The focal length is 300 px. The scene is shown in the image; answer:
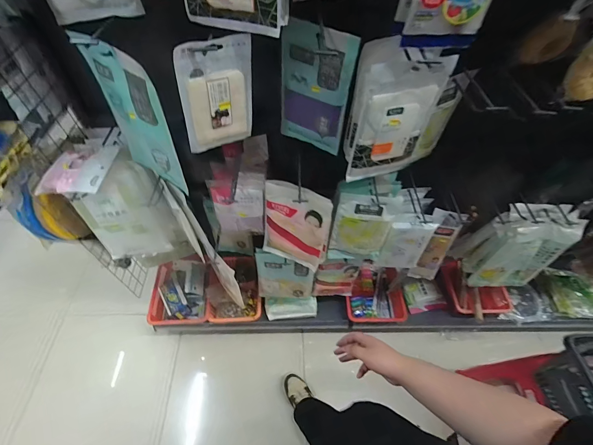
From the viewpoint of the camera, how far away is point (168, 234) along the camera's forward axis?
974mm

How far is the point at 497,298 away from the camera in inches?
54.02

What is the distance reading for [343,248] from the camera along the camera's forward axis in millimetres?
955

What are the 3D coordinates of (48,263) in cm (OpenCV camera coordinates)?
(-128.3, 21.5, 156.9)

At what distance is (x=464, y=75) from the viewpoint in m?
0.639

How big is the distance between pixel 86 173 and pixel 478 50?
3.301ft

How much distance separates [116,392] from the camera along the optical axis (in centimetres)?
168.9

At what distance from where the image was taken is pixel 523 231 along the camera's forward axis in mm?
880

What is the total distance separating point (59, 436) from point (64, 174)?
1.445 metres

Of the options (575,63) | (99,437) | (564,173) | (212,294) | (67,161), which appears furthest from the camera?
(99,437)

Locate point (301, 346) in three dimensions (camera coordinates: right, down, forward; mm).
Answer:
(23, 574, 1404)

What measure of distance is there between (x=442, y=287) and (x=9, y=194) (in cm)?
158.8

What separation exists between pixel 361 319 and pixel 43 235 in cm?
117.0

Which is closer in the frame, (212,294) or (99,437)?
(212,294)

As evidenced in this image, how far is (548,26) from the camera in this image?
1.928ft

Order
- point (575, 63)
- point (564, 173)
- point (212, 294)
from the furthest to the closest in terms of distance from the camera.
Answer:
point (212, 294) > point (564, 173) > point (575, 63)

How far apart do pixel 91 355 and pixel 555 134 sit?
2138mm

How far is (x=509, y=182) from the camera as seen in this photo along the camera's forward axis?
87.9 centimetres

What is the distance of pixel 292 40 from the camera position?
60.5 cm

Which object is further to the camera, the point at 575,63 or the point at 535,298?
the point at 535,298

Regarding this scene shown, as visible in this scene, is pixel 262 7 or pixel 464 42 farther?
pixel 464 42

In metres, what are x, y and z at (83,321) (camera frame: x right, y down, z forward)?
(-1.133, 0.529, 1.614)

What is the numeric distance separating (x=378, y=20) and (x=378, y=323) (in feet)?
3.781
